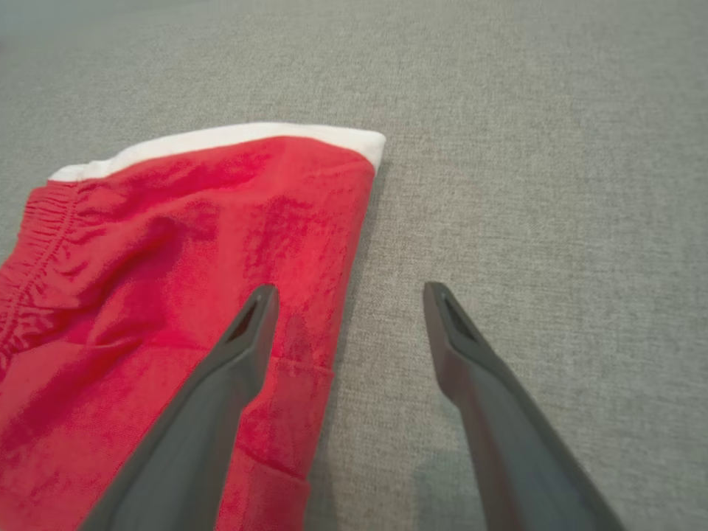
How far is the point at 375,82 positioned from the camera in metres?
0.20

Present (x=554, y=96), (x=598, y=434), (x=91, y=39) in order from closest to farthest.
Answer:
(x=598, y=434), (x=554, y=96), (x=91, y=39)

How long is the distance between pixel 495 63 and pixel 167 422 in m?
0.22

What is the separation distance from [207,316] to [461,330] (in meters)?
0.09

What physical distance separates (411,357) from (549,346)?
0.05 meters

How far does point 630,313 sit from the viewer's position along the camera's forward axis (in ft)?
0.43

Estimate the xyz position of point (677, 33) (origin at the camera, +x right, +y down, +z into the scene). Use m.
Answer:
(0.176, -0.126, 0.195)

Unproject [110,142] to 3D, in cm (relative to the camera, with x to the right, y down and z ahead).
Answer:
(-15.0, -7.6, 21.5)

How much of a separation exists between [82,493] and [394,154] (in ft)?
0.59

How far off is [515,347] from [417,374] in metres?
0.04

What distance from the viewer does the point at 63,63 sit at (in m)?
0.28

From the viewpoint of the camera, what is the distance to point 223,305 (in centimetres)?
12.9

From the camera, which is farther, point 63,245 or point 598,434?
point 63,245

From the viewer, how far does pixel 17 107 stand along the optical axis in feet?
0.85

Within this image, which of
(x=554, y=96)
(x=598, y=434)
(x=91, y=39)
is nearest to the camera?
(x=598, y=434)

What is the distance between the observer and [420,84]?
7.79 inches

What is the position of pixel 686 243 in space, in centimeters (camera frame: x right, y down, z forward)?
(12.5, -0.9, 13.9)

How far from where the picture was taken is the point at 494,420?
0.221ft

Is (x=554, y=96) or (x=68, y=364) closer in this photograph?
(x=68, y=364)

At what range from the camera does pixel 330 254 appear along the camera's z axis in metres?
0.13

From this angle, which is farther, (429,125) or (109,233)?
(429,125)

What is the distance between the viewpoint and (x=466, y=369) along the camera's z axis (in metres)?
0.08

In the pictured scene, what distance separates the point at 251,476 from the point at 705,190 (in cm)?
20.0
